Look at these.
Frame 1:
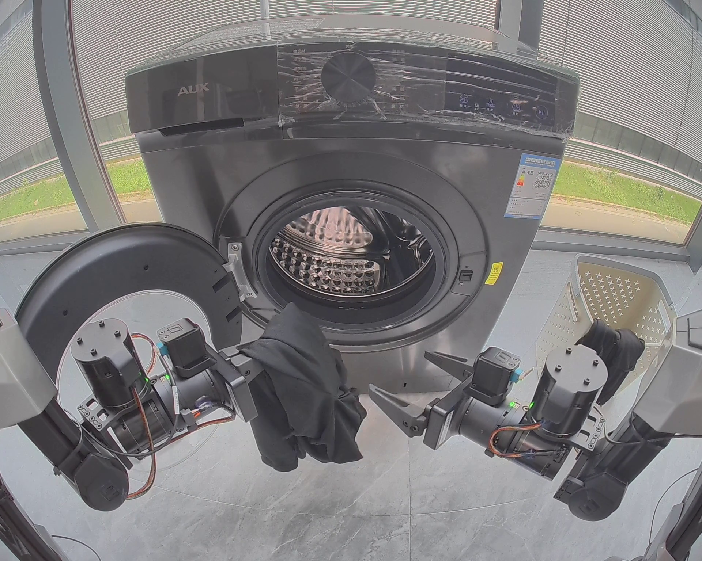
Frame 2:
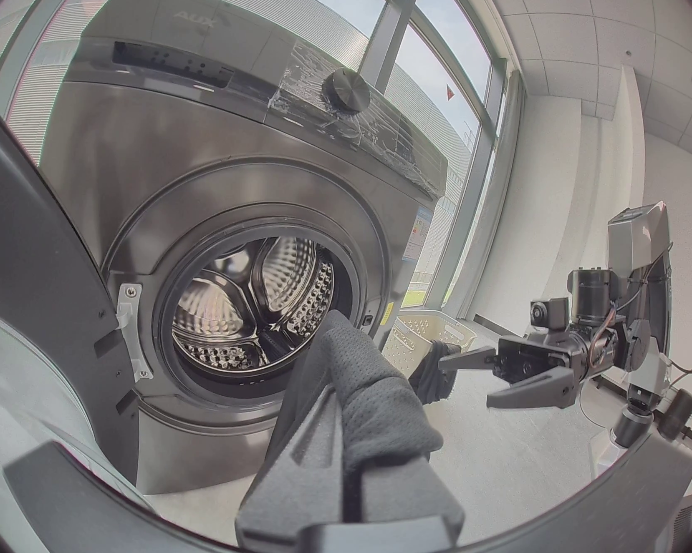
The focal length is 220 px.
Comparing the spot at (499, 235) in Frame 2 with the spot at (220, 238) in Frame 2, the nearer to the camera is the spot at (220, 238) in Frame 2.
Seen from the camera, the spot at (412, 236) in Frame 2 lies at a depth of 41.2 cm.
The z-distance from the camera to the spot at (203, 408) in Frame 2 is 26.5 cm.
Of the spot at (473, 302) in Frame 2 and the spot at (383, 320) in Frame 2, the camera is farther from the spot at (473, 302) in Frame 2.
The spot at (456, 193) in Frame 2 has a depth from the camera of 171.0 cm.
